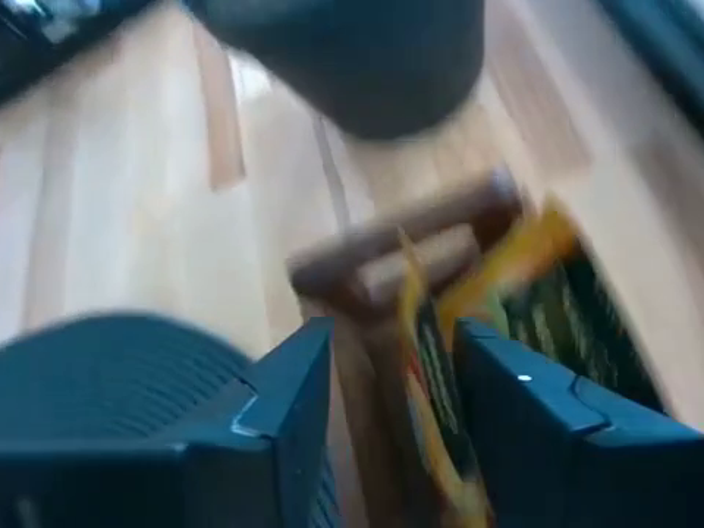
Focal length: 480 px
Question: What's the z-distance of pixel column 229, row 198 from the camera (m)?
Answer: 0.259 meters.

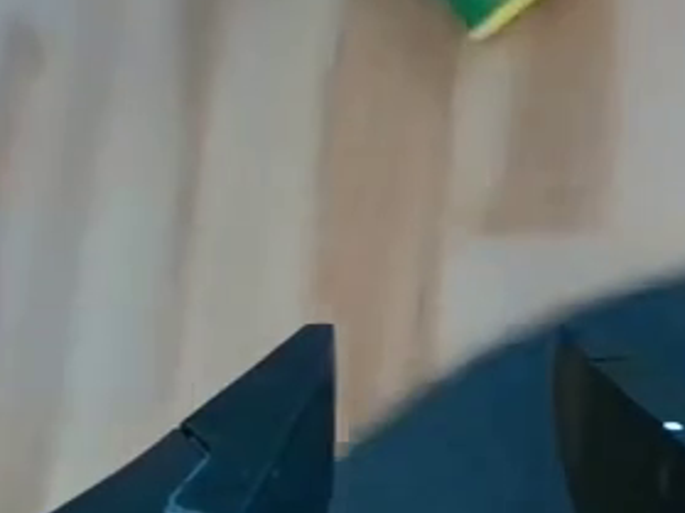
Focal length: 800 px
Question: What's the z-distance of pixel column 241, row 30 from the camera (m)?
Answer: 0.265 meters.

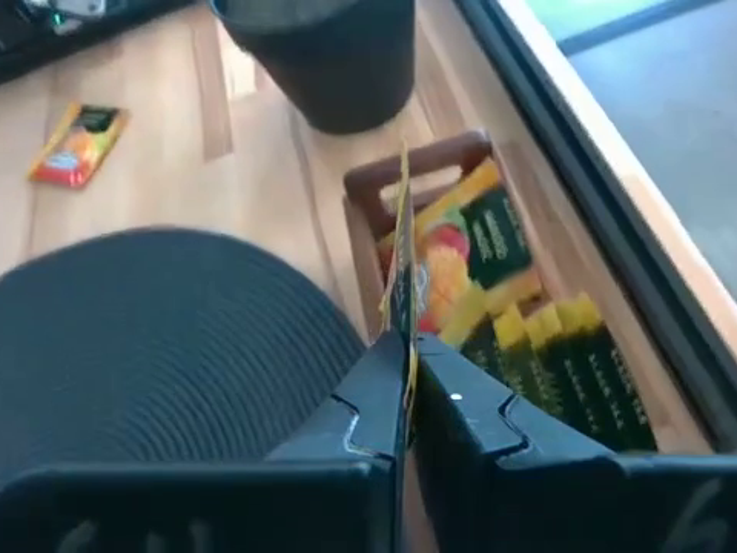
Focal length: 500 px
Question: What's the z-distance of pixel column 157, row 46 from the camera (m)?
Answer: 0.441 meters.

